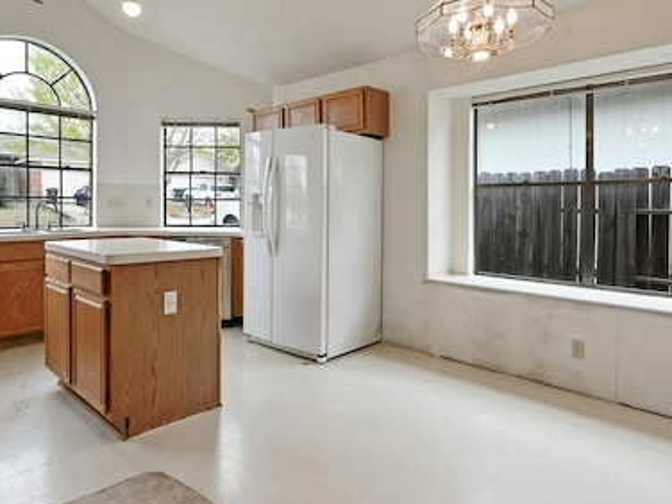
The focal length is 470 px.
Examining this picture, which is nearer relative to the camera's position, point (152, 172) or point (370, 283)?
point (370, 283)

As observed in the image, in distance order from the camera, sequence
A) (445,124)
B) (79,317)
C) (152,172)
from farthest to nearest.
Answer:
(152,172) → (445,124) → (79,317)

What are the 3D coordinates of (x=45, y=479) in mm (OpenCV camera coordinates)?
(-1235, 953, 2073)

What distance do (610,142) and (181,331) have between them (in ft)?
10.1

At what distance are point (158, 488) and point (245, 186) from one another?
243 cm

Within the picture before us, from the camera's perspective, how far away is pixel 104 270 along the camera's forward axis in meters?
2.36

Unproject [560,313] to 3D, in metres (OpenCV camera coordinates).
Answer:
(1.45, 0.38, 3.13)

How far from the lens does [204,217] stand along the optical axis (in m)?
5.17

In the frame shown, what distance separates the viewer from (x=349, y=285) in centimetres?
374

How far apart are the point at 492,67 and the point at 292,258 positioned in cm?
203

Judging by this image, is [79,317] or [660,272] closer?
[79,317]

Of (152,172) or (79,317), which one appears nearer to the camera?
(79,317)

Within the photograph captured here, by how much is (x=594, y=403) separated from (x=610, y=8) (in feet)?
7.79

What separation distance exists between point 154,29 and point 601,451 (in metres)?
4.93

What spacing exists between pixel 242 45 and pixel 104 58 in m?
1.49

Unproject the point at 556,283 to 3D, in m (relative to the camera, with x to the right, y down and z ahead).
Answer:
(1.66, 0.22, 3.61)

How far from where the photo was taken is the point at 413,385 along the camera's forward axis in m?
3.19

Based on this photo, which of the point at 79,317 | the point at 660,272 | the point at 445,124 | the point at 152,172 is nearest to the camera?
the point at 79,317

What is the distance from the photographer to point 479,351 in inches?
139

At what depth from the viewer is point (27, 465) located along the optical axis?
2176 mm

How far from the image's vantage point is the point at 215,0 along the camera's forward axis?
12.2ft

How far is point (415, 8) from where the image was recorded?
3.18 metres

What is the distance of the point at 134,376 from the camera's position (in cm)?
242
